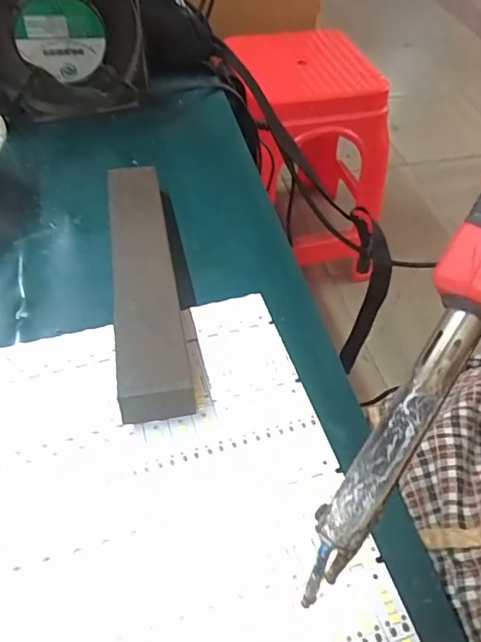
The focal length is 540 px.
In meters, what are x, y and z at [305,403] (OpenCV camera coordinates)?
(0.030, 0.039, 0.254)

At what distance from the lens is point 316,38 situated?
1092mm

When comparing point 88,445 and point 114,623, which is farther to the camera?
point 88,445

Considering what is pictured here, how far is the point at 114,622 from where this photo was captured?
195 mm

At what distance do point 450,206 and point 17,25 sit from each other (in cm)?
126.2

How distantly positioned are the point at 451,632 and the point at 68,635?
14.1 cm

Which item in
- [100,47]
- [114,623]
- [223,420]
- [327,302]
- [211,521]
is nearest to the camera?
[114,623]

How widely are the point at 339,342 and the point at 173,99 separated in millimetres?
904

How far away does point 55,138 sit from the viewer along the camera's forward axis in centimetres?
40.7

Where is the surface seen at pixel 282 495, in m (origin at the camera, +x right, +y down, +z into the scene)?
(0.018, 0.073, 0.226)

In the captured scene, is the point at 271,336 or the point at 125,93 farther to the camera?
the point at 125,93

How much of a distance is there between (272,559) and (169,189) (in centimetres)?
24.9

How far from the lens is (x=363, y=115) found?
40.47 inches

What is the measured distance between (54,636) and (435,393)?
0.507ft

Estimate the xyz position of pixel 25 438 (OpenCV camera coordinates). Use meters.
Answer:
(-0.094, 0.051, 0.239)

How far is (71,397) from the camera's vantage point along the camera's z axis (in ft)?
0.830

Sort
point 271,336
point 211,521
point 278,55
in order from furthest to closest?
point 278,55 > point 271,336 > point 211,521

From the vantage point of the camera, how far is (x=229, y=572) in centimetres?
20.7

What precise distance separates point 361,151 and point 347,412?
3.083 feet

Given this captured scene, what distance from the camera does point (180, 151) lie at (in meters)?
0.404

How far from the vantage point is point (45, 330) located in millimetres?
292

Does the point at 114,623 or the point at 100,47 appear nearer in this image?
the point at 114,623

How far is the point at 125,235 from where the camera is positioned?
0.972 feet
